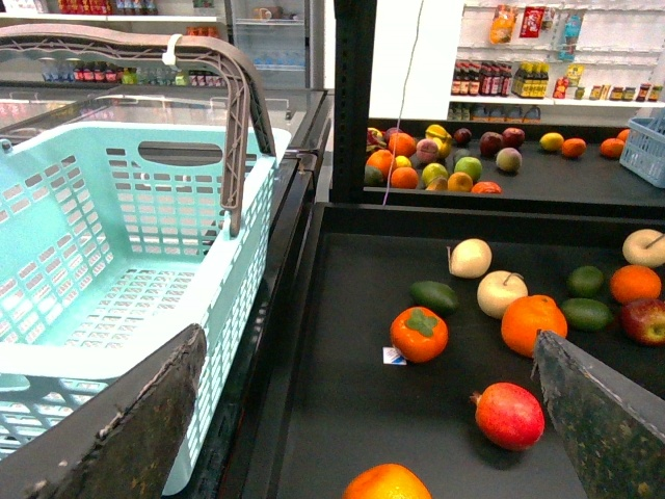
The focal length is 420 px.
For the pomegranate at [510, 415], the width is 3.1 inches.
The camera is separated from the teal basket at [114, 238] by 21.7 inches.
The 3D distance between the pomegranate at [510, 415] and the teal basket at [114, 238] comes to 21.8 inches.
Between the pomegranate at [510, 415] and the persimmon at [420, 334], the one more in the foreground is the pomegranate.
